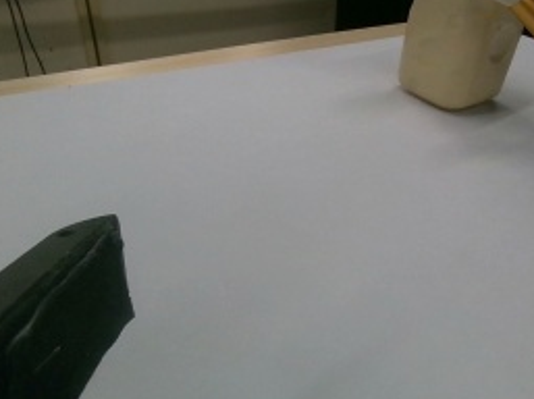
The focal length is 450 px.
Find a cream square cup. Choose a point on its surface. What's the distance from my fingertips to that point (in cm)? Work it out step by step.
Where the fingertips would meet: pixel (331, 231), depth ≈ 11.4 cm
Cream square cup: pixel (462, 28), depth ≈ 37.2 cm
Ahead = object depth - fingertip depth = 37.2 - 11.4 = 25.8 cm
Right of the fingertips ≈ 13.0 cm
Down from the fingertips ≈ -15.2 cm
Distance = √(ahead² + right² + down²) = √(25.8² + 13.0² + (-15.2)²) = 32.6 cm
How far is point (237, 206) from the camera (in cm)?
28.3
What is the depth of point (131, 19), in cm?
144.3
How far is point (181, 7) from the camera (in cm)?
150.6
